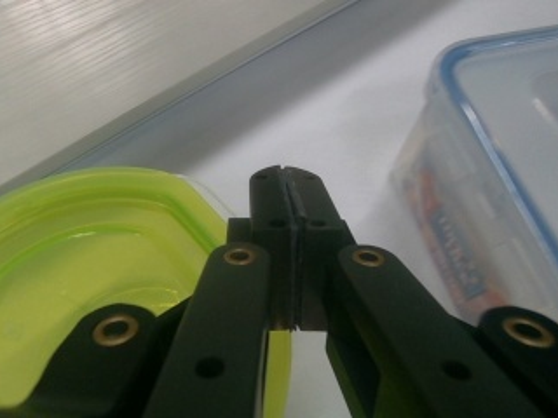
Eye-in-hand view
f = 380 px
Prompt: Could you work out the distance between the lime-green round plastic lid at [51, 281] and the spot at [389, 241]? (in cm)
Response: 14.7

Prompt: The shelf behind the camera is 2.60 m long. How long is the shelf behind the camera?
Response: 2.60 m

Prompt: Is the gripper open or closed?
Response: It is closed.

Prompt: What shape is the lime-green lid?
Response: Round.

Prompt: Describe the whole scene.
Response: A black gripper with its fingers together is in the middle of the view, above a white surface. A container with a lime-green lid is on the left, and a clear plastic container with a blue rim is on the right. A pale, finely striped surface fills the top left corner.

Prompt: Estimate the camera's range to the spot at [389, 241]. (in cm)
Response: 17.3

